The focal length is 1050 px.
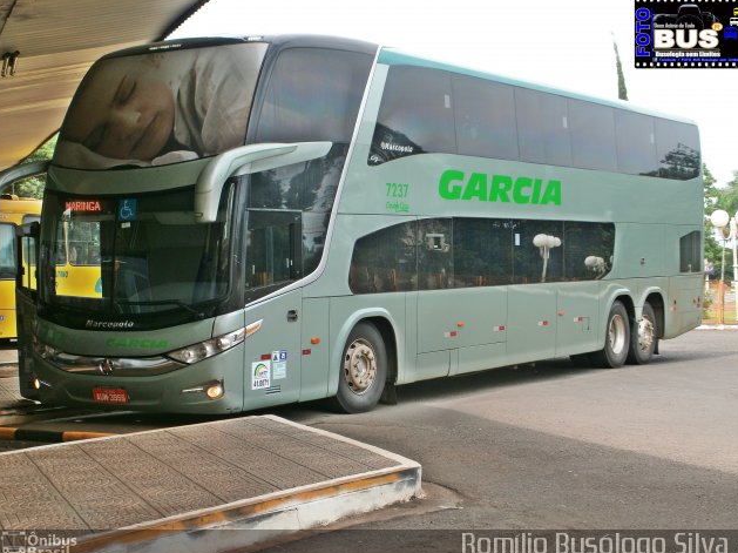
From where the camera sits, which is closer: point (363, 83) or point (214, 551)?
point (214, 551)

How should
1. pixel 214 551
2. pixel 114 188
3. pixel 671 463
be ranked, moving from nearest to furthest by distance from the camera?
1. pixel 214 551
2. pixel 671 463
3. pixel 114 188

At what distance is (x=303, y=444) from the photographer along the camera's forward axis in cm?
900

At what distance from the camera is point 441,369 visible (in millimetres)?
13728

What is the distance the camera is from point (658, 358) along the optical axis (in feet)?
66.7

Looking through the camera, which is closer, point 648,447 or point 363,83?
point 648,447

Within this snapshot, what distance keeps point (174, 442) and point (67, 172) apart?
391 cm

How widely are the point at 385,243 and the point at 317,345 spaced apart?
1.70m

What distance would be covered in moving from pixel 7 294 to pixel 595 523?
1798 cm

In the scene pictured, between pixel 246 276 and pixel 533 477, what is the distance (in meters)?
3.70

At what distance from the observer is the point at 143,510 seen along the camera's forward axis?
21.7 ft

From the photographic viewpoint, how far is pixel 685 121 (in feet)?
67.4

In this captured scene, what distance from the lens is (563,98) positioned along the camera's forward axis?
16350mm

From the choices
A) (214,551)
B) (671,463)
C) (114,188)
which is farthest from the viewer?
(114,188)

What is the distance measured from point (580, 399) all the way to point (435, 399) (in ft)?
6.15

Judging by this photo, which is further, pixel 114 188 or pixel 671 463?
pixel 114 188

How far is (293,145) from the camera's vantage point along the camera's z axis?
445 inches

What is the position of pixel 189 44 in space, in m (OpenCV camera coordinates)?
(-1.94, -2.51, 11.35)

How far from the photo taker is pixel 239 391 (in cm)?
1075

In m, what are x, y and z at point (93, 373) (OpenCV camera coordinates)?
(-2.88, 1.02, 10.97)

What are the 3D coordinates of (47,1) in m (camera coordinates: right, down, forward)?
(-4.19, -3.58, 13.71)

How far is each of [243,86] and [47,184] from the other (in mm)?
2628

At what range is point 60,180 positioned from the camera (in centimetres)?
1163
